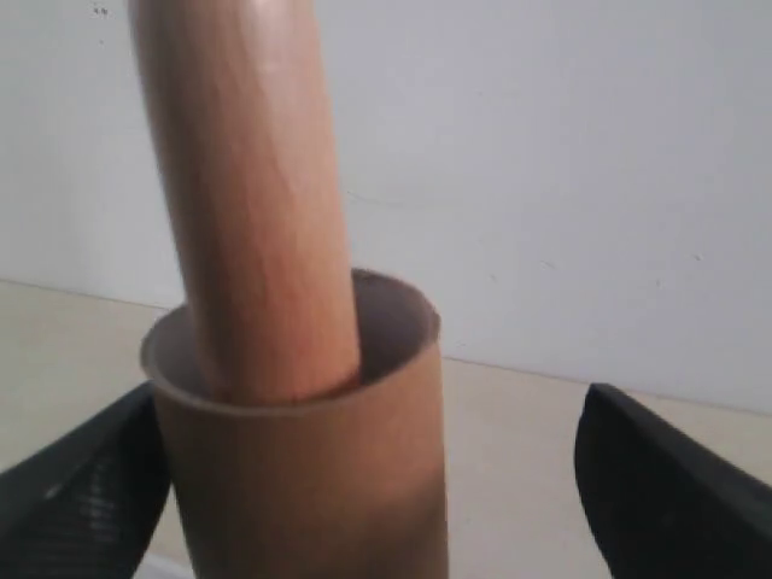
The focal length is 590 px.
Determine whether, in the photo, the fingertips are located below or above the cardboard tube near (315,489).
above
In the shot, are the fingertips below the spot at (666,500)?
no
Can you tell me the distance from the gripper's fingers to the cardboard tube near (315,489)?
0.04 m
